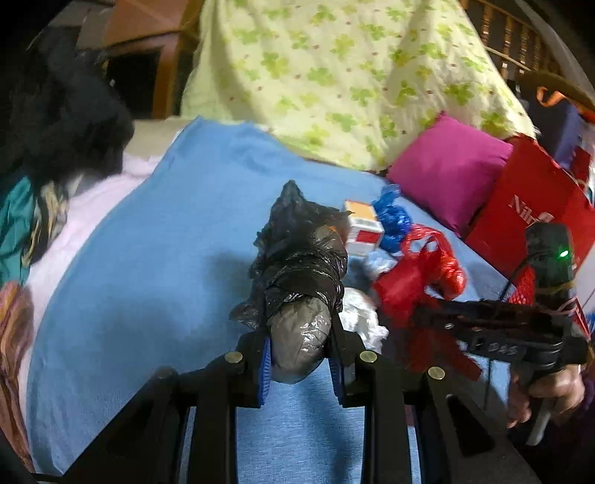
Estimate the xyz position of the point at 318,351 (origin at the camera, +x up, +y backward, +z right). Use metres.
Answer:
(-0.044, -0.097, 0.010)

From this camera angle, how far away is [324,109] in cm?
81.8

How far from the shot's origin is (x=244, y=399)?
65mm

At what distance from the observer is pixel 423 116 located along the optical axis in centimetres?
68.9

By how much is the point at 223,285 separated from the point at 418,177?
62.7 cm

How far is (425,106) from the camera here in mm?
660

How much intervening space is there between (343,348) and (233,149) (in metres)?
0.55

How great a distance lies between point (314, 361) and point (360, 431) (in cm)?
10.7

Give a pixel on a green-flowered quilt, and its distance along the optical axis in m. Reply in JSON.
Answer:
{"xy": [334, 75], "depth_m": 0.759}

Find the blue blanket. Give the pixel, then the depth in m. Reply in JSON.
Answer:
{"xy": [156, 260], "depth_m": 0.223}

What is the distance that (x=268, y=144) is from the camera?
0.57 metres

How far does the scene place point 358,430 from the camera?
0.13m

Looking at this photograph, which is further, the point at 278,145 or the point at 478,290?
the point at 278,145

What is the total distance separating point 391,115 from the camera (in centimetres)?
80.5

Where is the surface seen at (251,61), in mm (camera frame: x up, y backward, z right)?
(769, -652, -179)

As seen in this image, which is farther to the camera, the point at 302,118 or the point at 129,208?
the point at 302,118

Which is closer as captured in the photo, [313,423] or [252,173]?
[313,423]

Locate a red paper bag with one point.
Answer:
(531,208)

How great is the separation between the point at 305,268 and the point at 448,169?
598 mm

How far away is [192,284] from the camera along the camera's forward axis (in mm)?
214

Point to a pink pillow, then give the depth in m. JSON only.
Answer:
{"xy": [446, 167], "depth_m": 0.495}
